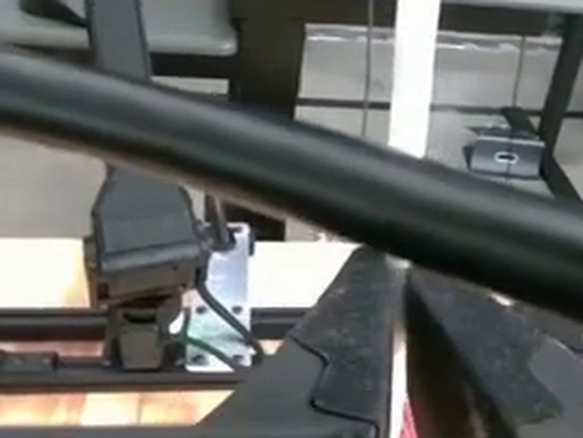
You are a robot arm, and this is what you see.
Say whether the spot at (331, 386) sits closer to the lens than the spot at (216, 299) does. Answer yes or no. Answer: yes
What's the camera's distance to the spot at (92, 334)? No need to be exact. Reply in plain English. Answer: Around 596 mm.
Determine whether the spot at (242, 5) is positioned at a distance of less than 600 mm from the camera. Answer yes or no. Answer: no
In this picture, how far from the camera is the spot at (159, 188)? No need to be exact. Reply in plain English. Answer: Its depth is about 482 mm.
